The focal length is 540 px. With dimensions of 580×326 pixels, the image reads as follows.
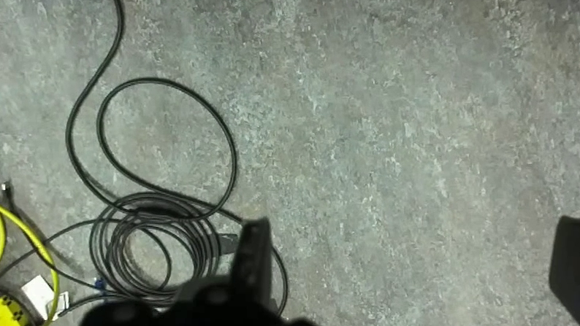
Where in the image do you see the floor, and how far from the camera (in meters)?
(421, 92), 0.890 meters

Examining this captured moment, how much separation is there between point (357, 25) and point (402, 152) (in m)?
0.229

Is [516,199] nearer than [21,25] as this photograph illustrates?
Yes

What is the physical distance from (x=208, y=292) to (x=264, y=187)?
876mm

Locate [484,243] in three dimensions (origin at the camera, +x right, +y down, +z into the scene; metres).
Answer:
(0.347, 0.143, 0.943)

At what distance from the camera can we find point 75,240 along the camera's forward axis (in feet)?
3.611

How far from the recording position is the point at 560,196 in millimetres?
895

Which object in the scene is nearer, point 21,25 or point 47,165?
point 21,25

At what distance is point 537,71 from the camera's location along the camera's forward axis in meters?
0.847

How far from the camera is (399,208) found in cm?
95.5

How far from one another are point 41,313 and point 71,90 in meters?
0.502

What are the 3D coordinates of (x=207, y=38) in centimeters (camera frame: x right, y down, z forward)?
(-14.2, -21.5, 93.3)

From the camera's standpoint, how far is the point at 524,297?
0.961m

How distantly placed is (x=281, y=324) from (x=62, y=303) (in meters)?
1.189

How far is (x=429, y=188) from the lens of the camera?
3.064ft

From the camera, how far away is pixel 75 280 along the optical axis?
112.8 cm

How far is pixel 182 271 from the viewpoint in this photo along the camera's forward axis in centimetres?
107.7
